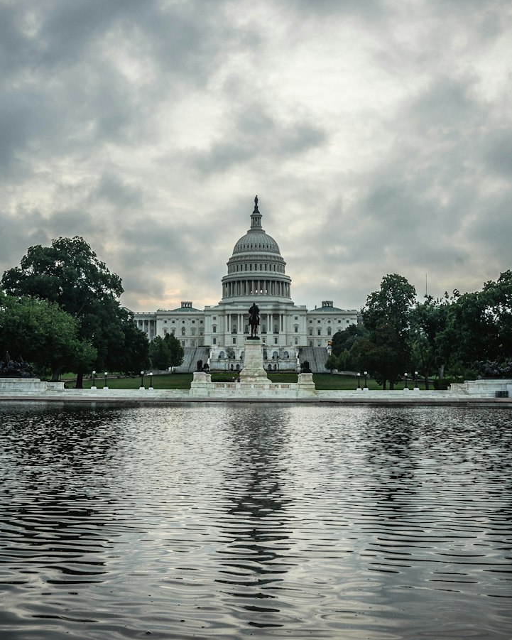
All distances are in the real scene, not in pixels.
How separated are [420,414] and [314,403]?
63.5 feet

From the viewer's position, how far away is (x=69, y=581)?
912 centimetres

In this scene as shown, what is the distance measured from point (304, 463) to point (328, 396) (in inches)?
2049

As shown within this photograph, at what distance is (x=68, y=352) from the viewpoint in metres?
76.5

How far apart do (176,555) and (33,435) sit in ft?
66.0

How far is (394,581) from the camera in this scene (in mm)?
9056

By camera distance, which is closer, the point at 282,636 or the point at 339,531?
the point at 282,636

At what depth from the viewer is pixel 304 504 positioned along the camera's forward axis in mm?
14106

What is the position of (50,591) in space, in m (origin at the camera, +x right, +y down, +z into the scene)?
(-2.19, 2.90, 8.69)

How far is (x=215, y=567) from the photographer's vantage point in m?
9.74

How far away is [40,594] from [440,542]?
5431 millimetres

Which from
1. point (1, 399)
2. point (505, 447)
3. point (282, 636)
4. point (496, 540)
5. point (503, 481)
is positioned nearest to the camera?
point (282, 636)

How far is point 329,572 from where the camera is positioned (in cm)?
948

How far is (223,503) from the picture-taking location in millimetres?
14171

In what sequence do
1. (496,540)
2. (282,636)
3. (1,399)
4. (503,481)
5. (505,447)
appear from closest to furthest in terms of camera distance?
(282,636) < (496,540) < (503,481) < (505,447) < (1,399)

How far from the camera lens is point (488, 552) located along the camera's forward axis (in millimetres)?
10556

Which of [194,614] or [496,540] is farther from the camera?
[496,540]

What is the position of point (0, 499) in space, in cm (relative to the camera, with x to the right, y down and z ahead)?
(-459, 323, 1456)

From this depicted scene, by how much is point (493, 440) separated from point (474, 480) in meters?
11.3

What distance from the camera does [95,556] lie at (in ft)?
33.7

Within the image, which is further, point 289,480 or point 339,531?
point 289,480

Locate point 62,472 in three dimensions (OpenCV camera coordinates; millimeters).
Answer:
(-4400, 3469, 18419)

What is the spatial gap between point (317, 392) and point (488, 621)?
220 feet
